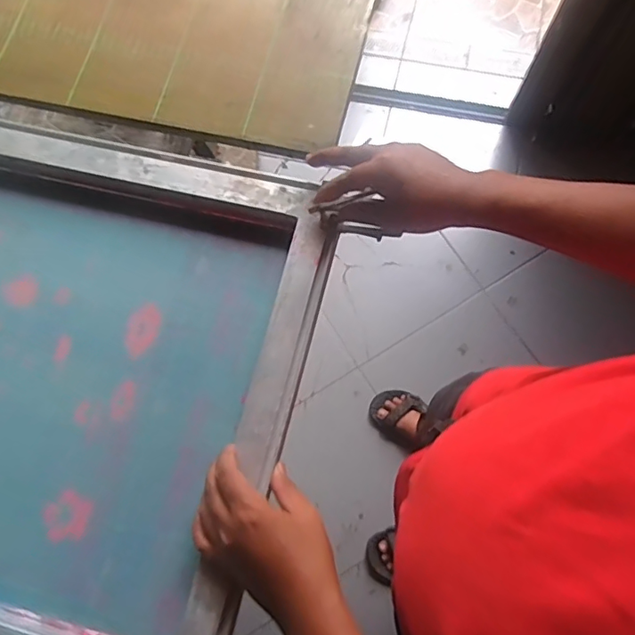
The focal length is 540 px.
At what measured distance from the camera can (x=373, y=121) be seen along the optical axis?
1.640 m

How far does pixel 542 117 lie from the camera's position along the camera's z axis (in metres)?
1.560

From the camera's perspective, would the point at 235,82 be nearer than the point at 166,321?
No

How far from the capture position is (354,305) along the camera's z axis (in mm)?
1473

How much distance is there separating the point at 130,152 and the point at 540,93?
1322 mm

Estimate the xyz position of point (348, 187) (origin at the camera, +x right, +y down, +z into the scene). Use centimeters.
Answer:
(2.8, -11.4, 47.6)

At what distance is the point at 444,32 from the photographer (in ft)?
5.649

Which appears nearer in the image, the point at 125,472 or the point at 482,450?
the point at 482,450

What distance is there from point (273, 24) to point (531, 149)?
1.232m

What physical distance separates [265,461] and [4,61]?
54.6 cm

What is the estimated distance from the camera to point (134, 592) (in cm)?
45.9

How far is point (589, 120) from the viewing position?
1599 mm

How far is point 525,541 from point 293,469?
43.80 inches

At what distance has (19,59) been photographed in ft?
2.032

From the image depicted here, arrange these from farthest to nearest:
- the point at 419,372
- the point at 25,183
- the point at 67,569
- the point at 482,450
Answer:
1. the point at 419,372
2. the point at 25,183
3. the point at 67,569
4. the point at 482,450

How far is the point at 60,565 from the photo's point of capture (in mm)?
466

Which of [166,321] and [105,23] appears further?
[105,23]

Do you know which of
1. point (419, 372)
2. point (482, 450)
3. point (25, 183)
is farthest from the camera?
point (419, 372)

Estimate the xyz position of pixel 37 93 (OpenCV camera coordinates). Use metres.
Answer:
(-0.313, -0.252, 0.608)

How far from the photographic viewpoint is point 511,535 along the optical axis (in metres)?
0.276

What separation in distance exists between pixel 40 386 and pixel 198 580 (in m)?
0.234

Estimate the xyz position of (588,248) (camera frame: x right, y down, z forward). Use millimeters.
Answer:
(209, -54, 419)

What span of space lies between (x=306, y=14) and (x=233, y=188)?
24.5 centimetres
